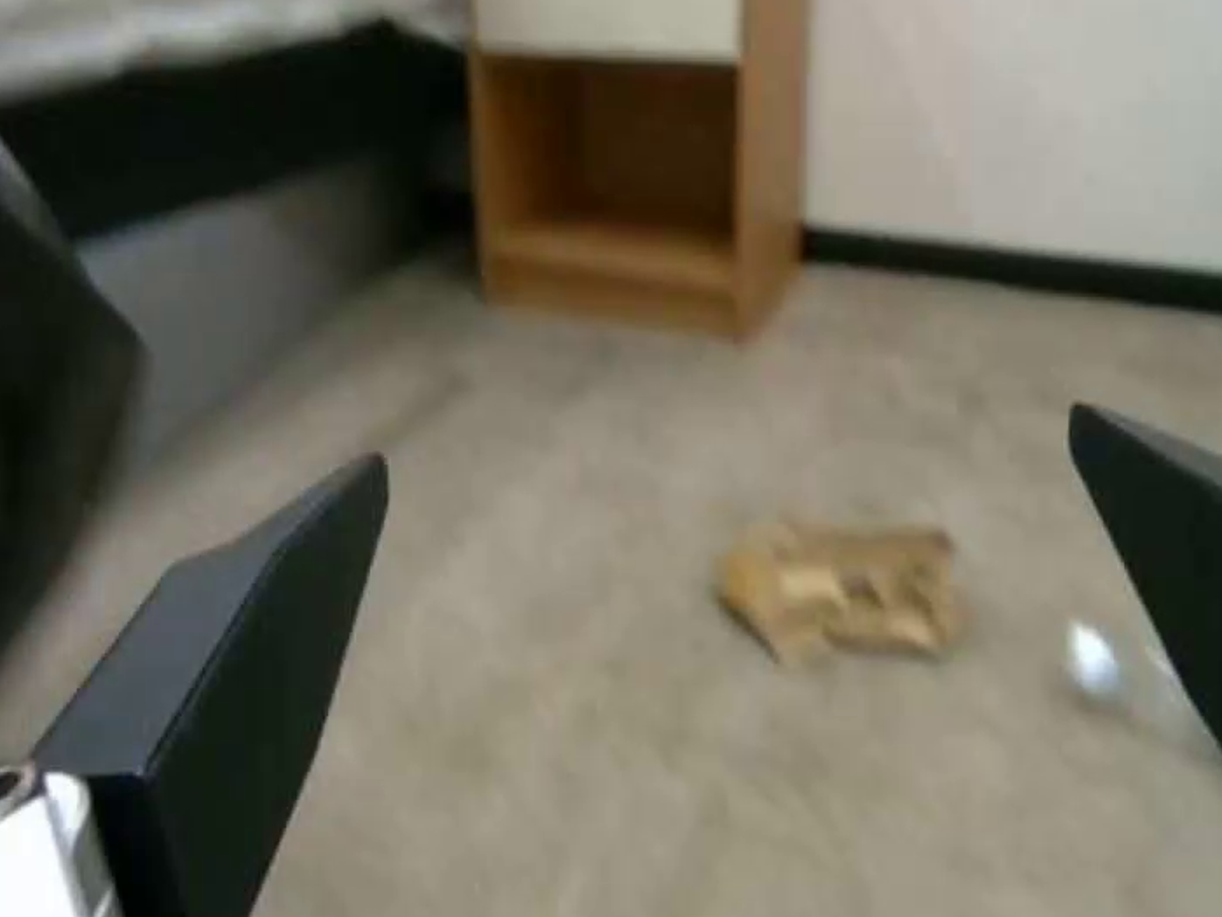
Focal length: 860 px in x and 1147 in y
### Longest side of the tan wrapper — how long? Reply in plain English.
The overall length of the tan wrapper works out to 176 millimeters.

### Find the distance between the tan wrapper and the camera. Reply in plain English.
The photo places the tan wrapper at a depth of 647 millimeters.

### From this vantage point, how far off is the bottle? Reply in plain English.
The bottle appears at a camera distance of 577 millimeters.

